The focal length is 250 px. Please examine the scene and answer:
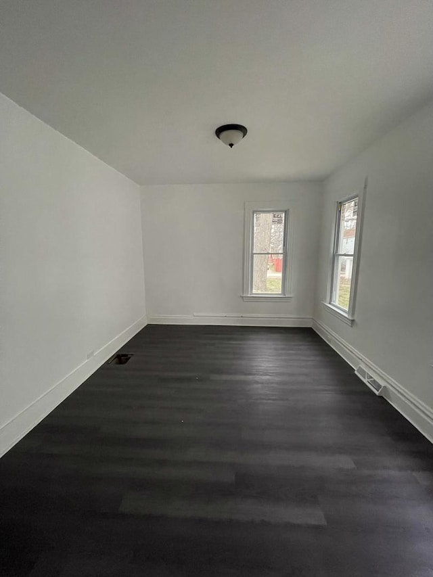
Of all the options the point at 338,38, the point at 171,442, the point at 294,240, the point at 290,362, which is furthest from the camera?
the point at 294,240

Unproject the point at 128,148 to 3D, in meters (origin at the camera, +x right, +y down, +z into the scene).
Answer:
(-0.93, -1.48, 2.59)

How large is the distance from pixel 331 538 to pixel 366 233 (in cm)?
256

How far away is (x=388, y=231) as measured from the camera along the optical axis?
7.55 ft

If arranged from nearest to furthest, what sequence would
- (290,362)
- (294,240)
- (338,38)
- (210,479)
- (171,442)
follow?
(338,38) < (210,479) < (171,442) < (290,362) < (294,240)

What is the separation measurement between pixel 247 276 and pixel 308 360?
1785 millimetres

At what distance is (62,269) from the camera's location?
2279 mm

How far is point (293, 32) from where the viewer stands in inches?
47.3

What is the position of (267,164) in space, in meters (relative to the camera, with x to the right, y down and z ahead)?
(0.64, -1.57, 3.09)

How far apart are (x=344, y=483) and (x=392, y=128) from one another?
2.83 m

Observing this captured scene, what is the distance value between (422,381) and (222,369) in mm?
1795

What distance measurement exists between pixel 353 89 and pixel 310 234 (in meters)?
2.59

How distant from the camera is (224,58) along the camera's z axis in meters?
1.36

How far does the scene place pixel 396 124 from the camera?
2.15 m

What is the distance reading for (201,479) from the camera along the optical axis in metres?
1.50

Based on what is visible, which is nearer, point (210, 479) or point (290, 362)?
point (210, 479)

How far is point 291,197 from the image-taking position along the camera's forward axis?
13.3ft

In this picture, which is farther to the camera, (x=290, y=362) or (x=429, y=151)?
(x=290, y=362)

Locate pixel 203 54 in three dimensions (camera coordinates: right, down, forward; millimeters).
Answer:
(-72, -1272, 1334)

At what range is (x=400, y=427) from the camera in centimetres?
192

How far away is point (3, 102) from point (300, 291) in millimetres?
4151

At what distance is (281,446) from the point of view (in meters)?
1.75

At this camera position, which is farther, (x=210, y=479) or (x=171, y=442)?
(x=171, y=442)
